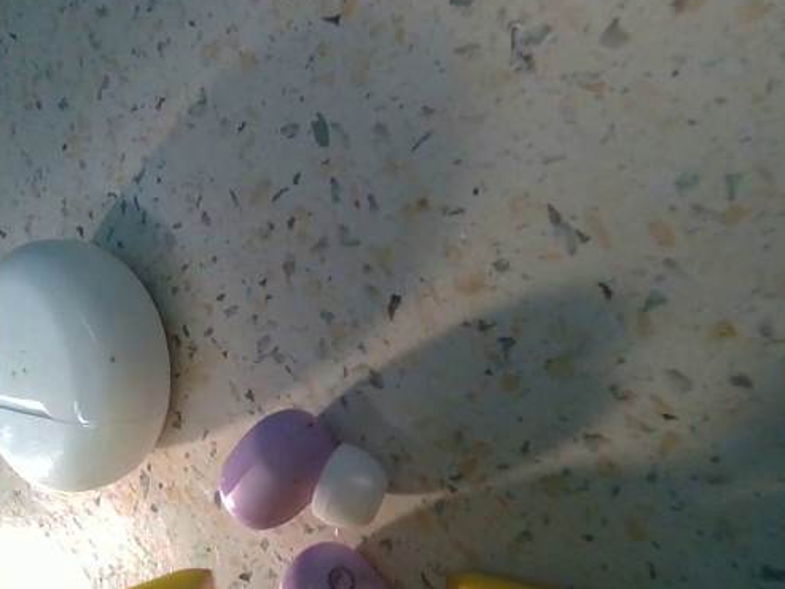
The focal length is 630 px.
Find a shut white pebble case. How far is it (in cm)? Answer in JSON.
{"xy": [72, 363], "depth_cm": 10.6}
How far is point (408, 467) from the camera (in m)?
0.10
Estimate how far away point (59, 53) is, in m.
0.13
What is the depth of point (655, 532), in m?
0.08
